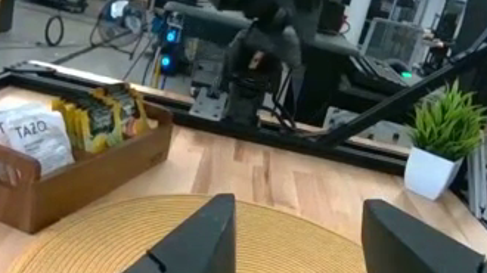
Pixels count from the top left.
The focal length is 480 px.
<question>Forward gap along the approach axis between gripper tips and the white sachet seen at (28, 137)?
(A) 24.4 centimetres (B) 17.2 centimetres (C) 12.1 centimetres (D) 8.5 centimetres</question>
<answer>(A)</answer>
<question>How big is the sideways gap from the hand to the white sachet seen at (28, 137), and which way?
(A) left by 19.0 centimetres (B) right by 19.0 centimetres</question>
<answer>(A)</answer>
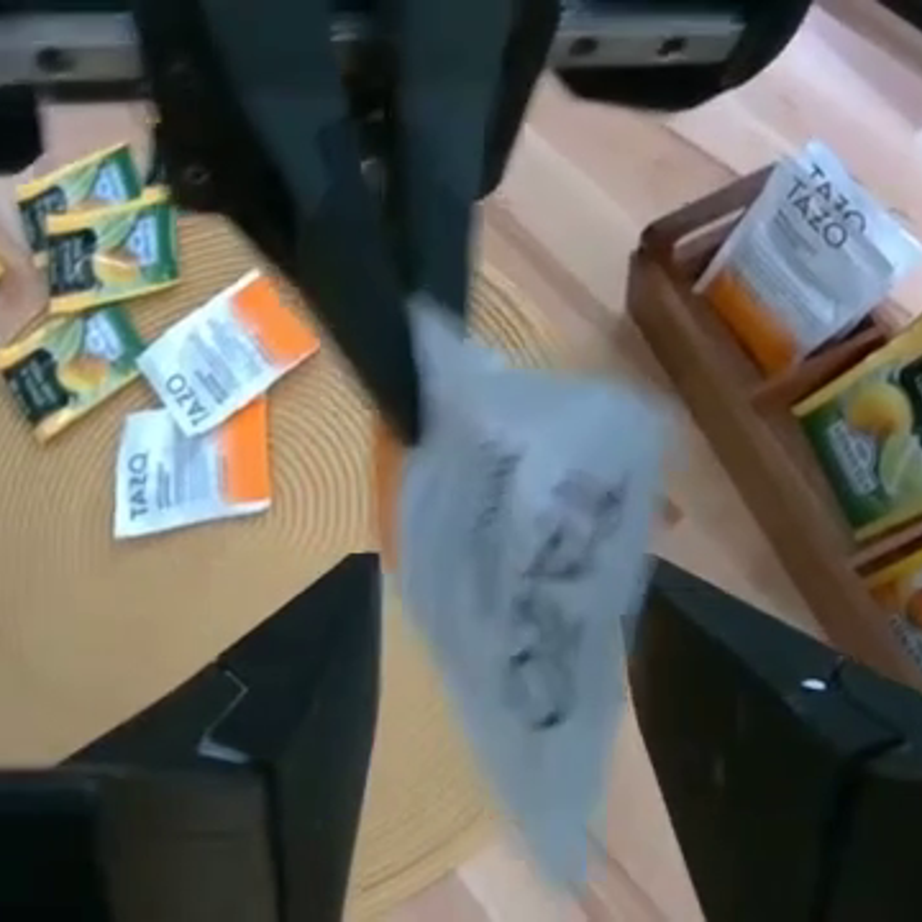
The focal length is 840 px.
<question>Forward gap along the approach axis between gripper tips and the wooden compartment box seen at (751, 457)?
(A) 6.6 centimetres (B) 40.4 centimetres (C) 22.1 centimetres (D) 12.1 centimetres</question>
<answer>(C)</answer>
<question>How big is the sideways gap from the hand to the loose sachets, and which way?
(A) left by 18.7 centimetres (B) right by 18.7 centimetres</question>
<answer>(A)</answer>
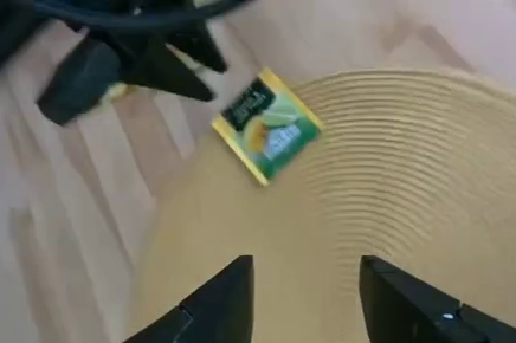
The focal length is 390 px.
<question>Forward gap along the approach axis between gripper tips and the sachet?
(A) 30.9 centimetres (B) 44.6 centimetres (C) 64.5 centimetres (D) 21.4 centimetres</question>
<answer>(D)</answer>
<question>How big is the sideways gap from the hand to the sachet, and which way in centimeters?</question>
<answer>Left by 1.9 centimetres</answer>
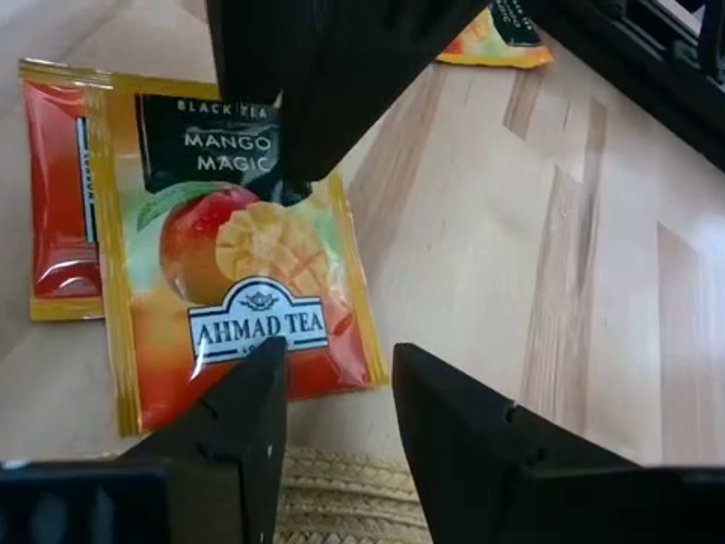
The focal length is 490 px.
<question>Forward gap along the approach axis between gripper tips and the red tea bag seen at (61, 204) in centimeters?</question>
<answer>0.8 centimetres</answer>
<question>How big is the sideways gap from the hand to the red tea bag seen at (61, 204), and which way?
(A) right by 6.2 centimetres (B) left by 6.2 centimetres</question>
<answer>(B)</answer>
